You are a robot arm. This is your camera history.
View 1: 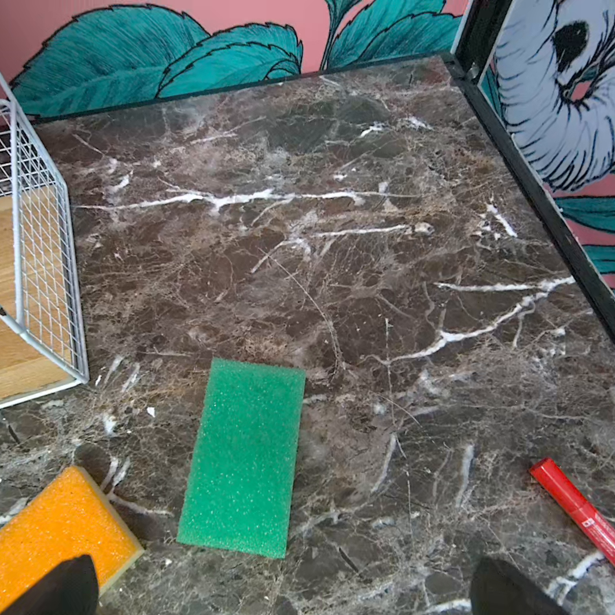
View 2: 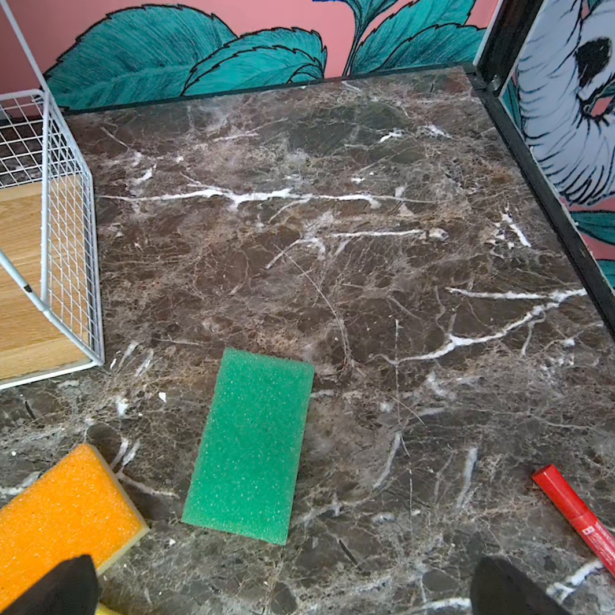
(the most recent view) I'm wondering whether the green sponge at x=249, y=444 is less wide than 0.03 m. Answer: No.
